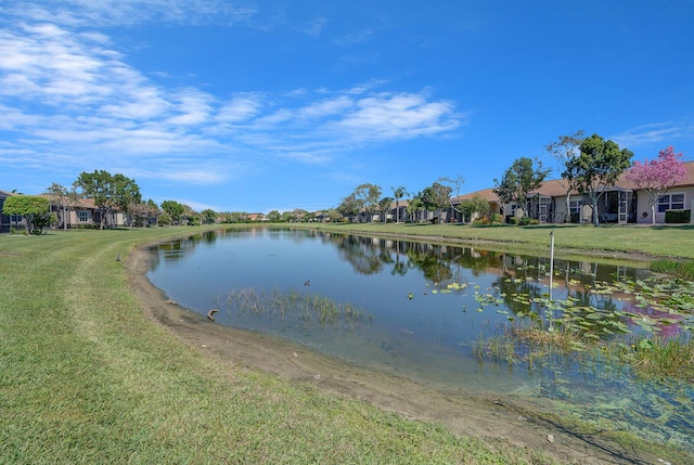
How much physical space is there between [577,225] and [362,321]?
111 feet

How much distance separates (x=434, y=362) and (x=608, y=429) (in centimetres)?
293

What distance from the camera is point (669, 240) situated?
23.1 metres

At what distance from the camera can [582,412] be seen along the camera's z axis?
16.1 ft

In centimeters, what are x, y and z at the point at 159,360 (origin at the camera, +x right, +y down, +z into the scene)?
(-283, 194, 559)

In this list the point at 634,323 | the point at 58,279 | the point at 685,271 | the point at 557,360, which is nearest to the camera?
the point at 557,360

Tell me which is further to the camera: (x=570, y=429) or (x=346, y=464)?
(x=570, y=429)

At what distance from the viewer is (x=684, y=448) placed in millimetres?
4098

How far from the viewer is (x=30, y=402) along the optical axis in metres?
3.87

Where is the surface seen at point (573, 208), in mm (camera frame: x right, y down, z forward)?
(26274, -2772, 42938)

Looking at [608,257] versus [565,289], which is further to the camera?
[608,257]

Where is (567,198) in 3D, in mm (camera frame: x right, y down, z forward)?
(23404, -3565, 39188)

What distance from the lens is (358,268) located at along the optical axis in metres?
20.2

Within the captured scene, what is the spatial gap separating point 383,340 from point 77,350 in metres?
5.59

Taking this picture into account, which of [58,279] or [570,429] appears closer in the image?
[570,429]

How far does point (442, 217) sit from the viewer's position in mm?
65750

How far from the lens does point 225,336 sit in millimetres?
8188

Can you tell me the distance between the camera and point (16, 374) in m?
4.47

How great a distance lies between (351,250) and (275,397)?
25.8 metres

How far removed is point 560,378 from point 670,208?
3804 centimetres

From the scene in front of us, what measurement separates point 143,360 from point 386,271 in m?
14.5

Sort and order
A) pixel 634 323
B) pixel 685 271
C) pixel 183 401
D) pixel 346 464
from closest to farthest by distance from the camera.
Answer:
pixel 346 464
pixel 183 401
pixel 634 323
pixel 685 271

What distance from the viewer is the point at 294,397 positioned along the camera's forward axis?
4691 mm
